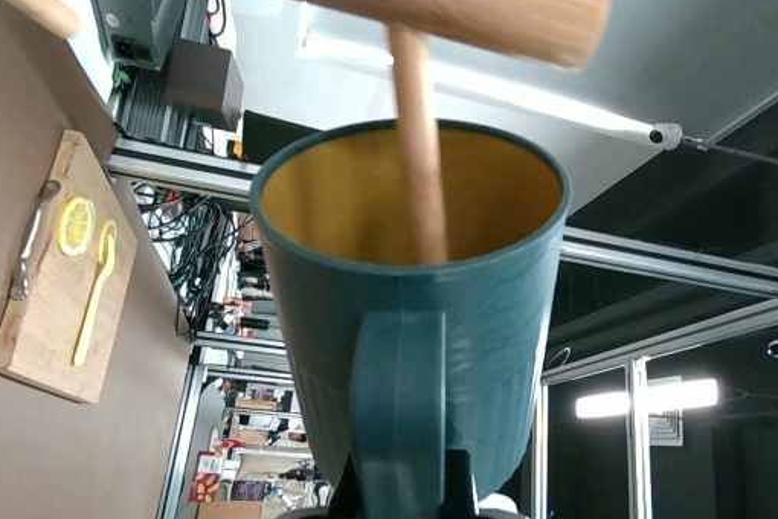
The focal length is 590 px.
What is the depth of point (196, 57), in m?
0.75
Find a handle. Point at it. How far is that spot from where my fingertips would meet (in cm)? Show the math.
Where the fingertips would meet: pixel (408, 482), depth ≈ 16.4 cm
Handle: pixel (398, 359), depth ≈ 11.7 cm
Forward = object depth − fingertip depth = 11.7 − 16.4 = -4.7 cm
Right of the fingertips ≈ 0.1 cm
Down from the fingertips ≈ -4.2 cm
Distance = √(forward² + right² + down²) = √((-4.7)² + 0.1² + (-4.2)²) = 6.3 cm
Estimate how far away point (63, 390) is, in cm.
65.2
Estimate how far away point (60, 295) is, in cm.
59.8
